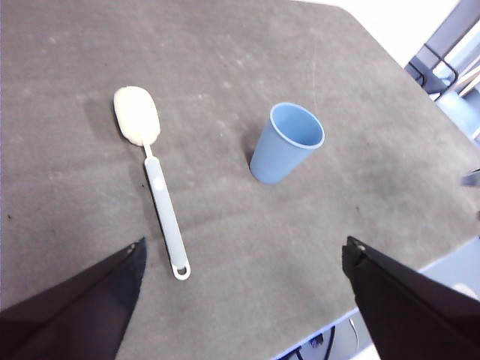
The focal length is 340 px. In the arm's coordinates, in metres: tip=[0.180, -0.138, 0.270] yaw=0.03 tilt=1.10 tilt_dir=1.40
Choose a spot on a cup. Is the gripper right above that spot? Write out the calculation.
Cup: pixel (287, 142)
Spot straight below the gripper: below the picture
Offset right in the picture ≈ 0.114 m
Offset up in the picture ≈ 0.249 m
Picture right, in the arm's axes = (cos(yaw), sin(yaw)) = (cos(0.03), sin(0.03)) = (1.000, 0.030)
Picture up, in the arm's axes = (-sin(yaw), cos(yaw)) = (-0.030, 1.000)
Move = offset right × picture right + offset up × picture up = 0.114 × (1.000, 0.030) + 0.249 × (-0.030, 1.000) = (0.107, 0.252) m
Goal = tip + move = (0.180, -0.138) + (0.107, 0.252) = (0.287, 0.114) m
Length of the move = √(0.107² + 0.252²) = 0.274 m
Lined up (within 0.02 m)? 0.274 ≥ 0.02, so no
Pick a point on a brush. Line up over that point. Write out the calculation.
Brush: pixel (154, 187)
Spot straight below the gripper: below the picture
Offset right in the picture ≈ -0.030 m
Offset up in the picture ≈ 0.207 m
Picture right, in the arm's axes = (cos(yaw), sin(yaw)) = (cos(0.03), sin(0.03)) = (1.000, 0.030)
Picture up, in the arm's axes = (-sin(yaw), cos(yaw)) = (-0.030, 1.000)
Move = offset right × picture right + offset up × picture up = -0.030 × (1.000, 0.030) + 0.207 × (-0.030, 1.000) = (-0.036, 0.206) m
Goal = tip + move = (0.180, -0.138) + (-0.036, 0.206) = (0.144, 0.068) m
Length of the move = √((-0.036)² + 0.206²) = 0.209 m
Lined up before moving (within 0.02 m)? 0.209 ≥ 0.02, so no
